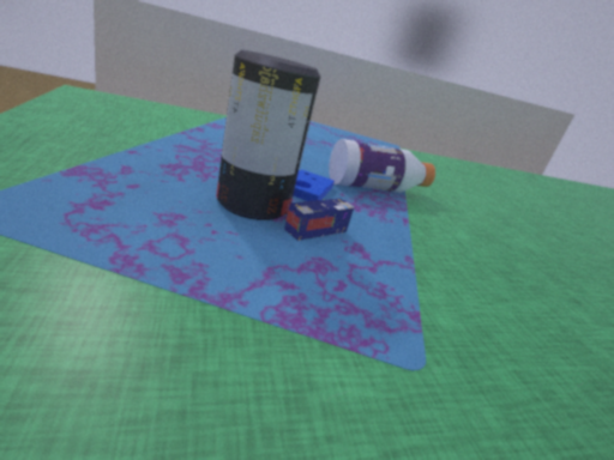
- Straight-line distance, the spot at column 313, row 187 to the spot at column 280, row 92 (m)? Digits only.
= 0.135
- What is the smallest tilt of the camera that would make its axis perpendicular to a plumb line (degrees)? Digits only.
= 26
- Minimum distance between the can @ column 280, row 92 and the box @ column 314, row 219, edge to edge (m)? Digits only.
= 0.014
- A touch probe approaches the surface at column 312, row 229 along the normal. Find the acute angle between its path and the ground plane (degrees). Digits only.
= 0
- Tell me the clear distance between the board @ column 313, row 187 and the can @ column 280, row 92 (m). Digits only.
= 0.018
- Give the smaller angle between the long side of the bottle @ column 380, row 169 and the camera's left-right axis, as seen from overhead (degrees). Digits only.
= 15
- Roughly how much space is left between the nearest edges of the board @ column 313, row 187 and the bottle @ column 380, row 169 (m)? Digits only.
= 0.006
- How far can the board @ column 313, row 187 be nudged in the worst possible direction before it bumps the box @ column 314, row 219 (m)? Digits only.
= 0.038
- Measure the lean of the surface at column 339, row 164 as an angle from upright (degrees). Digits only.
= 0
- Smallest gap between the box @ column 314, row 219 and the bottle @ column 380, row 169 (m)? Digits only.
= 0.089
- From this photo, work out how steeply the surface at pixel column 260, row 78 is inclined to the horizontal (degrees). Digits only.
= 90
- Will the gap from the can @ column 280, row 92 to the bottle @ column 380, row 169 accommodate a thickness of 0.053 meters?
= Yep.
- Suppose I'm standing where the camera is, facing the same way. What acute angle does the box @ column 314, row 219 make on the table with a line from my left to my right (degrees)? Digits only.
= 38
